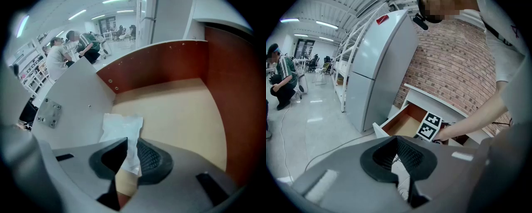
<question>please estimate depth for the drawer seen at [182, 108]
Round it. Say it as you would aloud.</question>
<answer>eleven centimetres</answer>
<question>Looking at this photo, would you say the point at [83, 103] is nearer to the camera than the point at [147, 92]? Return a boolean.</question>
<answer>true</answer>
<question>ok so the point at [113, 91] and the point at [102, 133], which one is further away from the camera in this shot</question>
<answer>the point at [113, 91]</answer>
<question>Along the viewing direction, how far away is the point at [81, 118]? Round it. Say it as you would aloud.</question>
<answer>ten centimetres</answer>
